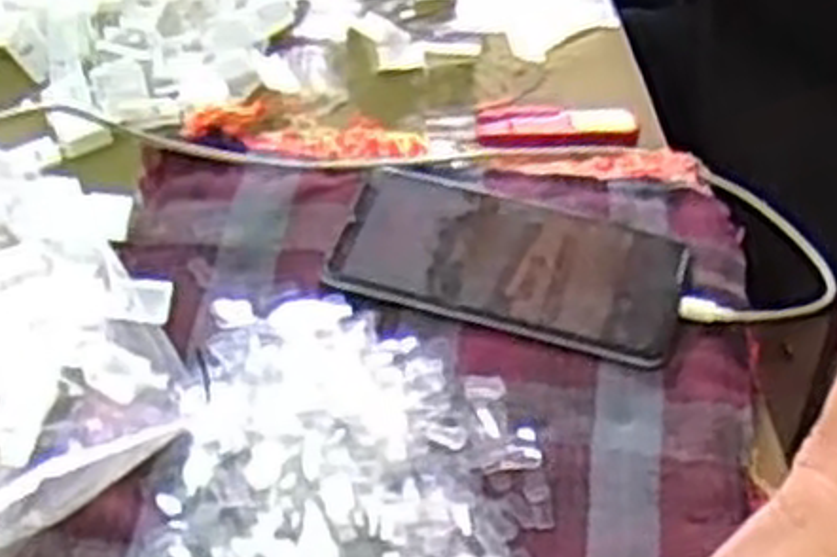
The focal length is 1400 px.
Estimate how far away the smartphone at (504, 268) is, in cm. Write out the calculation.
Edges: (338, 238), (680, 324)
Physical size parallel to the image plane ≈ 16.3 cm
Size in pixels = √((680 − 338)² + (324 − 238)²) = 353 px
Depth = focal length × physical size ÷ size in pixels = 1400 × 16.3 ÷ 353 = 64.6 cm
